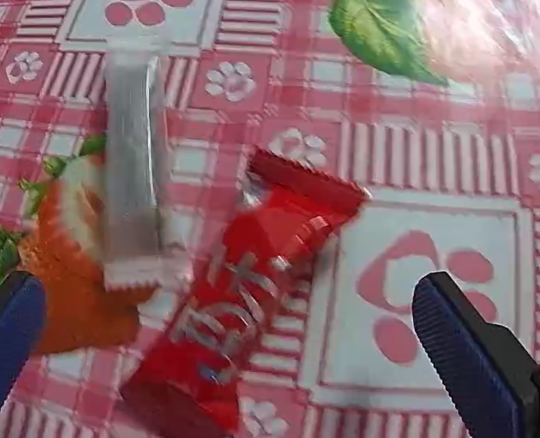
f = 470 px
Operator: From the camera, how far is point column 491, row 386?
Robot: Approximately 7.7 cm
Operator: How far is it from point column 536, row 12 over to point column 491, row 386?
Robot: Approximately 17.7 cm
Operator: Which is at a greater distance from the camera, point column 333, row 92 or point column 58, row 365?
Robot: Point column 333, row 92
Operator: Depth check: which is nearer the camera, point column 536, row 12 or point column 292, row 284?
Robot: Point column 292, row 284
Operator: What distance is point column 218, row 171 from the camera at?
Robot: Approximately 16.4 cm
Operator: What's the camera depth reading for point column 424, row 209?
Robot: Approximately 15.5 cm
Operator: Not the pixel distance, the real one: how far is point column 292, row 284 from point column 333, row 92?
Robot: Approximately 7.7 cm
